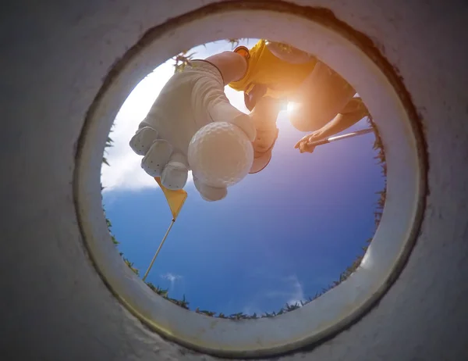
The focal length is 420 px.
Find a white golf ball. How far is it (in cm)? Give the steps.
Pixel: (220, 154)
Opposite edges: (212, 123), (228, 186)
Size in pixels = √((228 − 212)² + (186 − 123)²) = 65 px
Physical size ≈ 4.3 cm
Distance = focal length × physical size / size in pixels = 420 × 4.3 / 65 = 27.8 cm
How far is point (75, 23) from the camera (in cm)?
18.6
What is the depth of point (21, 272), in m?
0.20
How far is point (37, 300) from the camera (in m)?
0.21
